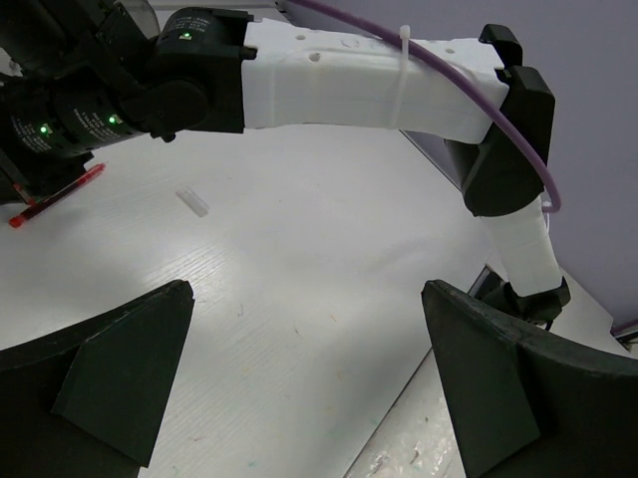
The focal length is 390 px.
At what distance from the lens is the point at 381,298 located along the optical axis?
20.89 inches

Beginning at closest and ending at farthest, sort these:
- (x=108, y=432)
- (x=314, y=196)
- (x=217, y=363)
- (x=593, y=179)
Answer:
(x=108, y=432) < (x=217, y=363) < (x=314, y=196) < (x=593, y=179)

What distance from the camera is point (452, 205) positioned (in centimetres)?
74.1

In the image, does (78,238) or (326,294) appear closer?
(78,238)

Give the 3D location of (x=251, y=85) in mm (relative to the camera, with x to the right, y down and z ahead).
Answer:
(-44, -100, 242)

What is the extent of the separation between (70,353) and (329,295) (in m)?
0.42

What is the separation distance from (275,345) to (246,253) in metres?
0.12

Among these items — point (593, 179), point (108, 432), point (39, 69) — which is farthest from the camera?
point (593, 179)

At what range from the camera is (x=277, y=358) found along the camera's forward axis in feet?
1.36

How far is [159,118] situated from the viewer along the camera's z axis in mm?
248

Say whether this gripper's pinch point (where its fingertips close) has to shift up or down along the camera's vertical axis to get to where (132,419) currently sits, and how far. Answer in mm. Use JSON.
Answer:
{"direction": "down", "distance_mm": 31}

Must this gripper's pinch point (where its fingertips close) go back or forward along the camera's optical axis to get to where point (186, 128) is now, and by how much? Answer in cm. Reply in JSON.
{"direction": "forward", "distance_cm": 10.7}

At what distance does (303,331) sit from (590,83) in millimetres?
622

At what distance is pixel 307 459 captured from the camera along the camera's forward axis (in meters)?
0.37

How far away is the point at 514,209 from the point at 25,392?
13.50 inches

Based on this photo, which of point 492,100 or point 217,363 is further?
point 217,363

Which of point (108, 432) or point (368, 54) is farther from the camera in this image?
point (368, 54)

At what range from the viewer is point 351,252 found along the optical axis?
55.1 cm

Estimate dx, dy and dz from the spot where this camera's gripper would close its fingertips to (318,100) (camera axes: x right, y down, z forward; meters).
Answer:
(0.004, -0.113, 0.110)

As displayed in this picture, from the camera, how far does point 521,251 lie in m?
0.41

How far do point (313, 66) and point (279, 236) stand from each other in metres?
0.29

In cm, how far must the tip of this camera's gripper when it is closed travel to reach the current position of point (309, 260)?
35.8

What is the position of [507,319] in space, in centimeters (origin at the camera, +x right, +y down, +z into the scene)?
(4.8, 1.9, 10.1)

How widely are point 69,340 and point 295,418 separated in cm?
34.1

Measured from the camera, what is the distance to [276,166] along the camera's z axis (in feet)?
1.88

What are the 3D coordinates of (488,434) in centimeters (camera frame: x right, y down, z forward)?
(4.1, 4.6, 9.4)

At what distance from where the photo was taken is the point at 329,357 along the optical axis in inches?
17.54
